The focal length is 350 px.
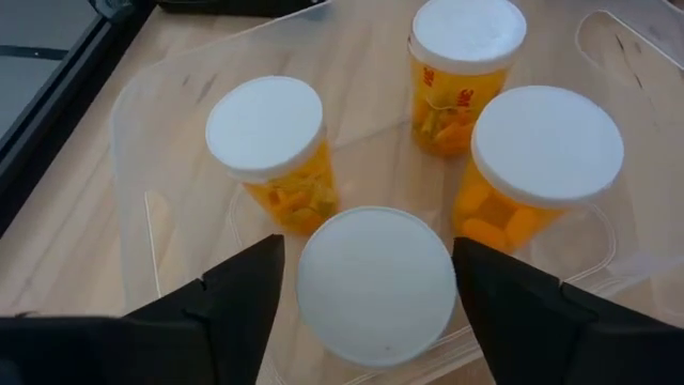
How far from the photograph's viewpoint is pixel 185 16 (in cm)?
27.7

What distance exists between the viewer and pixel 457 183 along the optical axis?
184 mm

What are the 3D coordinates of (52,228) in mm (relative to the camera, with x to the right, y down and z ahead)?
(-166, 19, 194)

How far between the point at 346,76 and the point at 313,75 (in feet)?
0.073

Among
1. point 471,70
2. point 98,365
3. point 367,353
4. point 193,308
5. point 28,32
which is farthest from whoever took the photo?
point 28,32

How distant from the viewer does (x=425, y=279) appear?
9.7cm

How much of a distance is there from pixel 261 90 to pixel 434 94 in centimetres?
7.6

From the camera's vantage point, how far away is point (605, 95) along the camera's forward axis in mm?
206

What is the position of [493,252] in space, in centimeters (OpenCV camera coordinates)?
(4.0, 1.5, 9.2)

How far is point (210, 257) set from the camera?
178mm

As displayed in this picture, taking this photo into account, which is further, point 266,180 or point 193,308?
point 266,180

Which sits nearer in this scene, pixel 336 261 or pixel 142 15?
pixel 336 261

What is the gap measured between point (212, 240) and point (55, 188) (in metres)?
0.112

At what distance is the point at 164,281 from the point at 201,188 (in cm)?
5.4

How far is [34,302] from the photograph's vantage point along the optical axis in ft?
0.572

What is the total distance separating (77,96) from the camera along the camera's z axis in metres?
0.236

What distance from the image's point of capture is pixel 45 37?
67.84 inches
